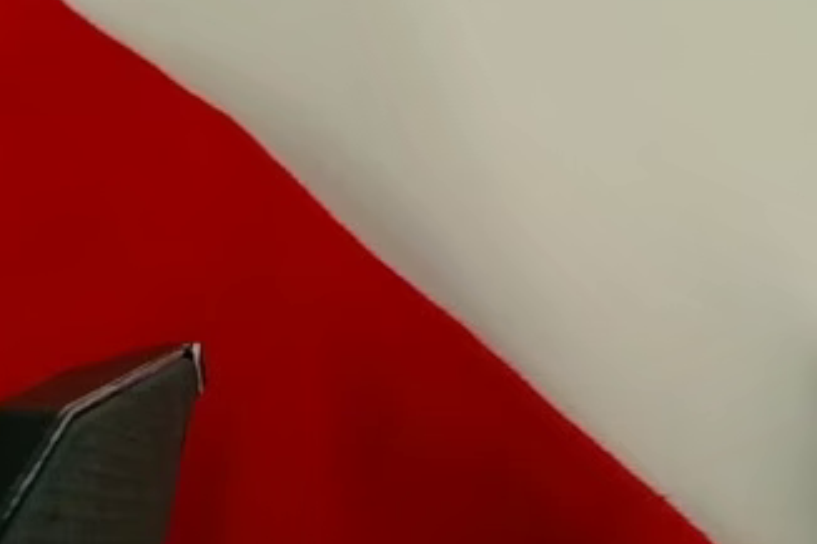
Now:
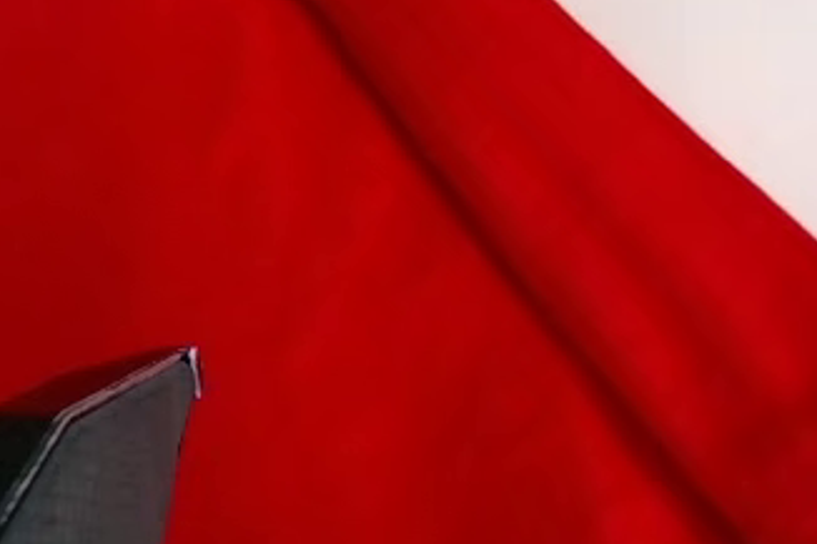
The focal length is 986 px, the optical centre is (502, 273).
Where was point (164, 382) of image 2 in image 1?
on the gripper
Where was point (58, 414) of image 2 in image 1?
on the gripper
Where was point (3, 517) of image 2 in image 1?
on the gripper
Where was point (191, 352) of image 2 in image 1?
on the gripper
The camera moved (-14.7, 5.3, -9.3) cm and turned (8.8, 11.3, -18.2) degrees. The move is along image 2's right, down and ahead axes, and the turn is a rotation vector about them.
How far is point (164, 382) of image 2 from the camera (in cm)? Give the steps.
Same point in image 1: it moves with the camera, so can't triangulate
Estimated depth ≈ 9.3 cm
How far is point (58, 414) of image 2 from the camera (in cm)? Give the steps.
Same point in image 1: it moves with the camera, so can't triangulate
Estimated depth ≈ 7.4 cm
